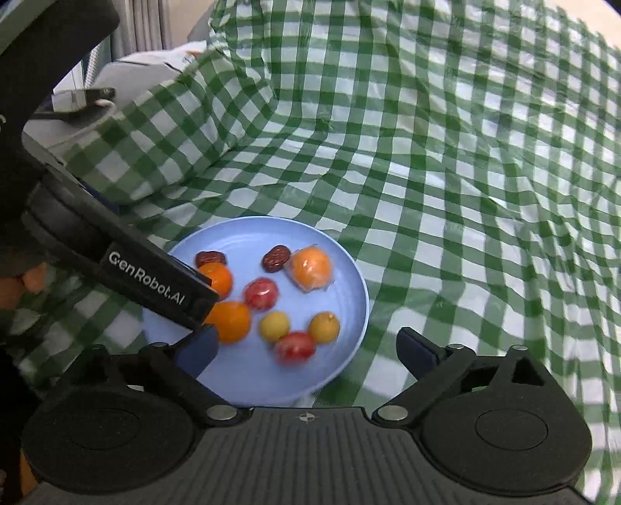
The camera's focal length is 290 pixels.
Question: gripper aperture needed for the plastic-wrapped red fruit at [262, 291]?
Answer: About 0.031 m

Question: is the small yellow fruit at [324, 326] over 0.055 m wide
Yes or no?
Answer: No

